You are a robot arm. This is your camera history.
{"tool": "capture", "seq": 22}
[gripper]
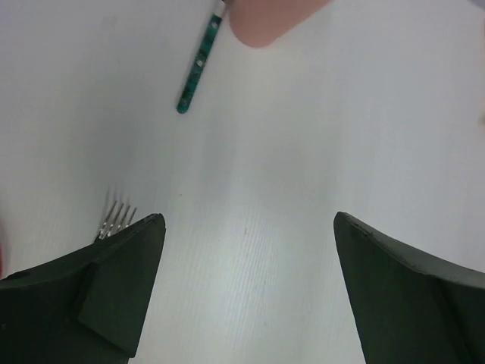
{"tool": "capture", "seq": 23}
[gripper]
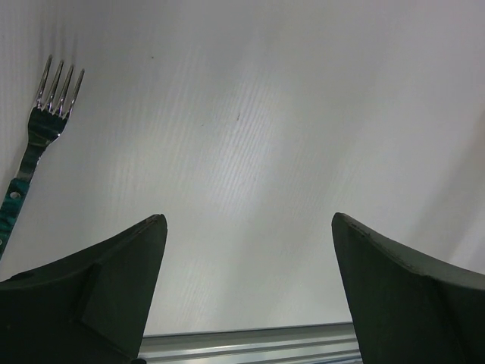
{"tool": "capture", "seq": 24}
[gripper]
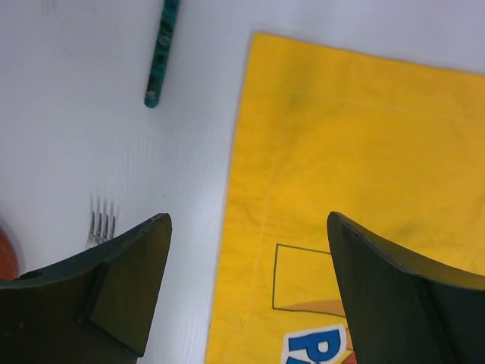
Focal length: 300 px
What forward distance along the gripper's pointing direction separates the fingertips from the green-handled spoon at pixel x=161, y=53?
It's 6.4 inches.
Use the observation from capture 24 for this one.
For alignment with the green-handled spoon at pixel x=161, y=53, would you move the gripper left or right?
From what I can see, left.
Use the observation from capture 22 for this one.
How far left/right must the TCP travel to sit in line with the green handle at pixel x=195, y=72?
It comes to 2.3 inches left.
